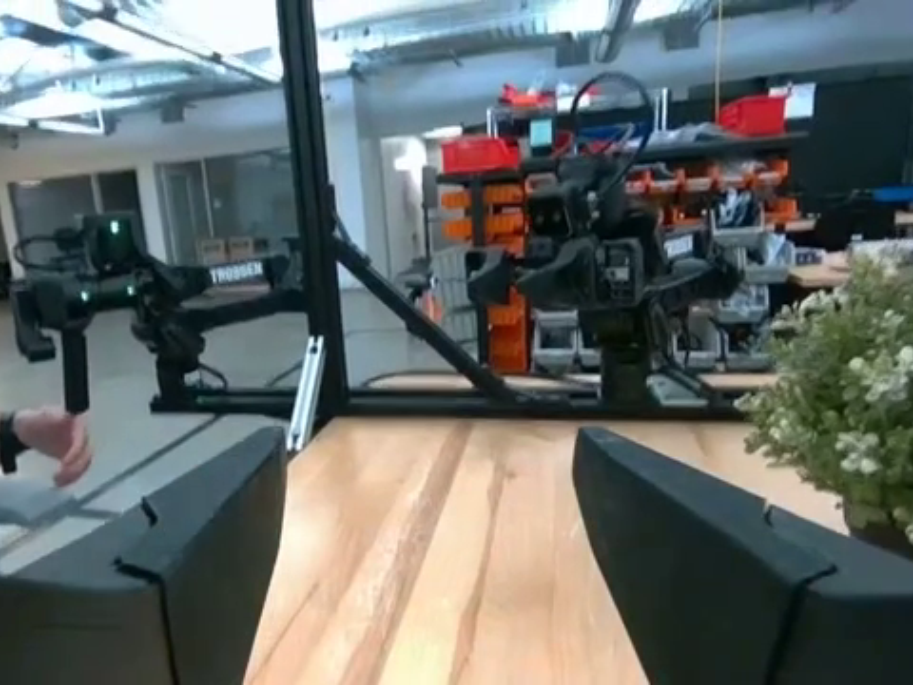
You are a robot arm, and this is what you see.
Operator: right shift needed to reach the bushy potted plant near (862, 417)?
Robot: Yes.
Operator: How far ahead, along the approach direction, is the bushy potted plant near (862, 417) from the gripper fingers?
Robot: Approx. 17.9 centimeters.
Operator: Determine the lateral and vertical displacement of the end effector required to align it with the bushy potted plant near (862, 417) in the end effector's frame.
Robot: Right by 23.5 centimeters, down by 8.5 centimeters.
